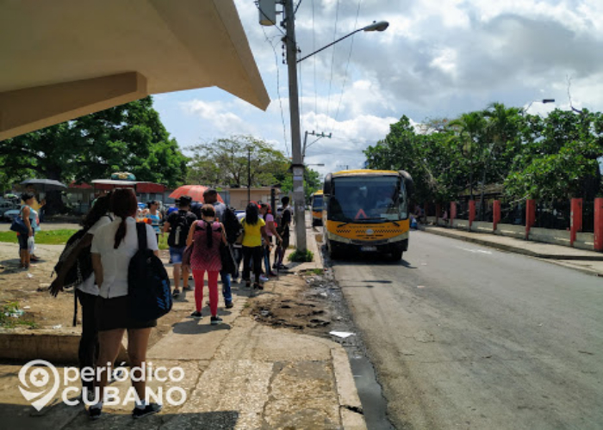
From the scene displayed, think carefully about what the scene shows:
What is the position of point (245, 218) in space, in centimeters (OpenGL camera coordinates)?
(-104, -7, -883)

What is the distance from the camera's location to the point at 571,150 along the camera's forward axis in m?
20.5

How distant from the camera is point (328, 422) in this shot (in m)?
3.61

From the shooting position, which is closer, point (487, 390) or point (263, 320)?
point (487, 390)

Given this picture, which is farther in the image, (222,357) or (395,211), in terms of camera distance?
(395,211)

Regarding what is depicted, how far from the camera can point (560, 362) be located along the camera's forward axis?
16.6 feet

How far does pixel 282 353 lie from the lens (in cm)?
523

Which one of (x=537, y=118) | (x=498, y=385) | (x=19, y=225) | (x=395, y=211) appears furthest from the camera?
(x=537, y=118)

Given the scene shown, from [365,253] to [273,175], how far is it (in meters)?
43.8

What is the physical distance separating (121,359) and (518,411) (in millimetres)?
3626

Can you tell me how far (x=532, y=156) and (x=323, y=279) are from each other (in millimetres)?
17310

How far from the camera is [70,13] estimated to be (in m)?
3.61

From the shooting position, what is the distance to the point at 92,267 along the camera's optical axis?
386 centimetres

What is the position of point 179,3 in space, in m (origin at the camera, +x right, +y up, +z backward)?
(-0.90, 1.57, -3.56)

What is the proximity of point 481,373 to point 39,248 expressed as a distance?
12.2 metres

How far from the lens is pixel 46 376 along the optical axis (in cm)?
429

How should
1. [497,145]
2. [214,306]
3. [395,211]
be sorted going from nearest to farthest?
[214,306]
[395,211]
[497,145]

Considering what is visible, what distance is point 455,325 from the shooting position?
21.8 feet

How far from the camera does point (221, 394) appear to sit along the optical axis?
13.3 ft

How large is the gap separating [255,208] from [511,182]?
776 inches

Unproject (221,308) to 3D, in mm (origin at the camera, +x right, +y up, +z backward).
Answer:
(-1224, -1436, -7383)

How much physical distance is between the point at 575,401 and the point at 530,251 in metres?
14.4
